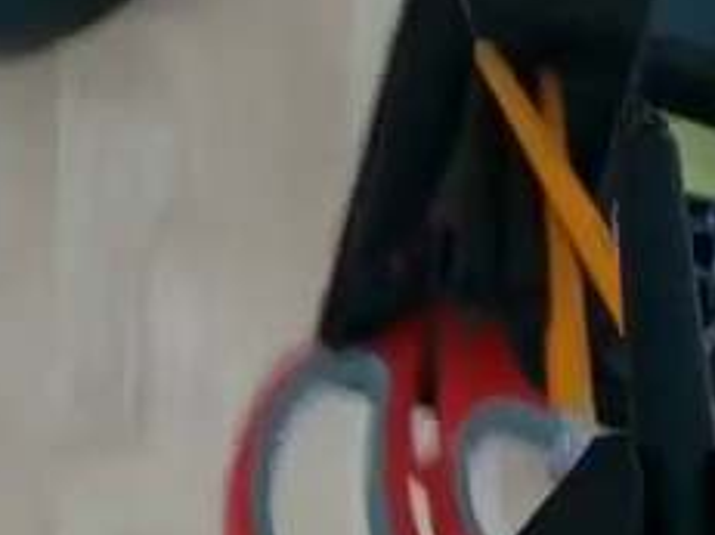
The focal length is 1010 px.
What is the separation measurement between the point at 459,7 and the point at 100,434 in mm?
181

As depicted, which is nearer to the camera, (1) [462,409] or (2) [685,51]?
(1) [462,409]

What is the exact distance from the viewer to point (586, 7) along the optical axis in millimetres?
215

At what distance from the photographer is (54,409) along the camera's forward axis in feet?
1.098

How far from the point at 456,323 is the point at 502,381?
0.015 m

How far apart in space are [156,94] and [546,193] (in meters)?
0.172

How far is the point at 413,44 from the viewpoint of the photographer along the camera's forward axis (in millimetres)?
219

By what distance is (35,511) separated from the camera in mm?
332

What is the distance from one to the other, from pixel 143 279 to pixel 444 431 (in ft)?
0.550

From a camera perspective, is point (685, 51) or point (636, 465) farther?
point (685, 51)

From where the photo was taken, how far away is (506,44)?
0.228m

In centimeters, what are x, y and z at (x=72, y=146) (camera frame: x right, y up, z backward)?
(-8.6, 3.8, -34.2)

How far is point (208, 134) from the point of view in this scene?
0.331 m

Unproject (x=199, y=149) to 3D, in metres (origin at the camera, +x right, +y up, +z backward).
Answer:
(-0.047, 0.037, -0.332)

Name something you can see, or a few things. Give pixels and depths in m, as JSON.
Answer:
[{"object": "orange pencils", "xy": [543, 193], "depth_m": 0.203}, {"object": "black pen", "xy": [651, 286], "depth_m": 0.108}]

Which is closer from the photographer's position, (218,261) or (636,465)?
(636,465)

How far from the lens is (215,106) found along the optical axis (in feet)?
1.088

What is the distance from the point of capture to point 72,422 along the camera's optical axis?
0.333 metres
